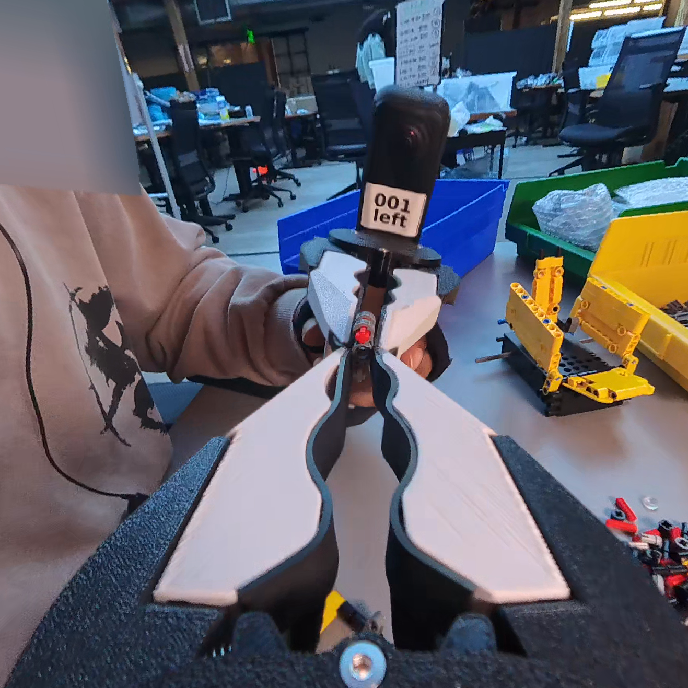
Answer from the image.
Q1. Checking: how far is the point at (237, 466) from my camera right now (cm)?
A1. Looks like 8.5 cm.

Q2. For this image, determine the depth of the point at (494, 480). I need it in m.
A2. About 0.079 m.

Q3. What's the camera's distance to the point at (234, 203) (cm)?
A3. That's 483.1 cm.

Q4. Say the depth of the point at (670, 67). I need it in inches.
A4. Around 114.6 in.

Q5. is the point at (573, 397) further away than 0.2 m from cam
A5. yes

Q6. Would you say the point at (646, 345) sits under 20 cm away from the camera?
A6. no

